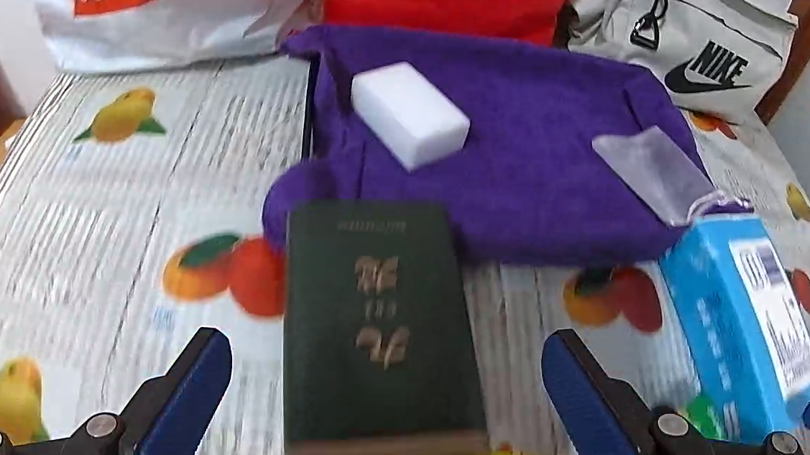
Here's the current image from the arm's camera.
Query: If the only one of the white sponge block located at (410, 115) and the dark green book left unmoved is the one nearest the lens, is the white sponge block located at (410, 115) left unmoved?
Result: no
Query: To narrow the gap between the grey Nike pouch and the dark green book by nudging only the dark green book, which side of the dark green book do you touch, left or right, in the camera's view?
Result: left
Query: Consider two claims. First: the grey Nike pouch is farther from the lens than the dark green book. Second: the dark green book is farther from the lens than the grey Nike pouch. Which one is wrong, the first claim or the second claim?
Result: the second claim
